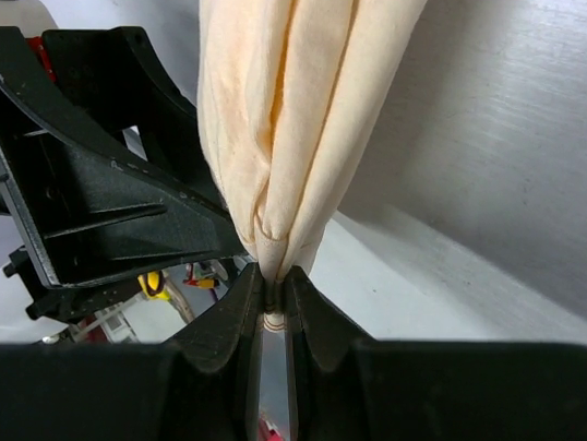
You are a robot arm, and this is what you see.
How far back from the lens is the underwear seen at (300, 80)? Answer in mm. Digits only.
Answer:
98
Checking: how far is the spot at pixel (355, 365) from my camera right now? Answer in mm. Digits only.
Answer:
35
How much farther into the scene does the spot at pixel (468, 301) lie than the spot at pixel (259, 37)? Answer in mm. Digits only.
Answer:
56
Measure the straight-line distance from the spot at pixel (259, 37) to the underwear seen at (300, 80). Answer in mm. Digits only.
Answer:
14
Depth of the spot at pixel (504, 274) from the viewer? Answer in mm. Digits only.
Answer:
133
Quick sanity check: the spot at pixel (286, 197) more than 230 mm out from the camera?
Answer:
No
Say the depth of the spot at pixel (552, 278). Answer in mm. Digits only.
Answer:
120
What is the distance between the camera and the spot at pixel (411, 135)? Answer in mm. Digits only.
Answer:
131
